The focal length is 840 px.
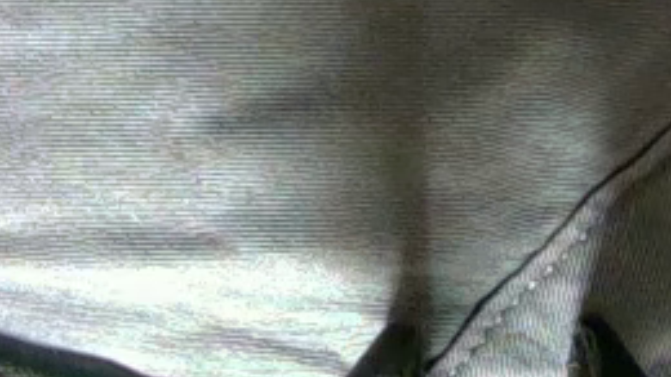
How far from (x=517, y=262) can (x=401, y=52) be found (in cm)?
3.1

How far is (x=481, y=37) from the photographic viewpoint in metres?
0.096

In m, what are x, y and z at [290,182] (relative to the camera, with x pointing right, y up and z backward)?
(-0.005, 0.001, -0.109)

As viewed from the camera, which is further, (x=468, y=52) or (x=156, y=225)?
(x=156, y=225)

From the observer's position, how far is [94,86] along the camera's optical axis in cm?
11.0

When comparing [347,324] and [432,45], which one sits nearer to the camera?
[432,45]

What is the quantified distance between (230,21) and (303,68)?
10mm

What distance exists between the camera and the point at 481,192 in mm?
105

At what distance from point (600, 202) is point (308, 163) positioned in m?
0.036

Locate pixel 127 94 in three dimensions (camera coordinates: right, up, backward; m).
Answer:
(-0.025, 0.012, -0.109)

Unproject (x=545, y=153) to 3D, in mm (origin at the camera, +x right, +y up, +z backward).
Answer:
(26, 4, -100)

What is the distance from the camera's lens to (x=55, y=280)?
12.9 cm

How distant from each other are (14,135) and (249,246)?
3.3 centimetres

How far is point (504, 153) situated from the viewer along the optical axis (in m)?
0.102

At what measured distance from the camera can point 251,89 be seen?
105 millimetres

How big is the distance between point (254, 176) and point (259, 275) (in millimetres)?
15

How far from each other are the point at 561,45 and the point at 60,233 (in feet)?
0.238

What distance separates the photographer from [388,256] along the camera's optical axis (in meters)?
0.112

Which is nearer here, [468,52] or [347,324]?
[468,52]

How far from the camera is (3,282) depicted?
5.20 inches

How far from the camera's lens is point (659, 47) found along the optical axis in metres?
0.092
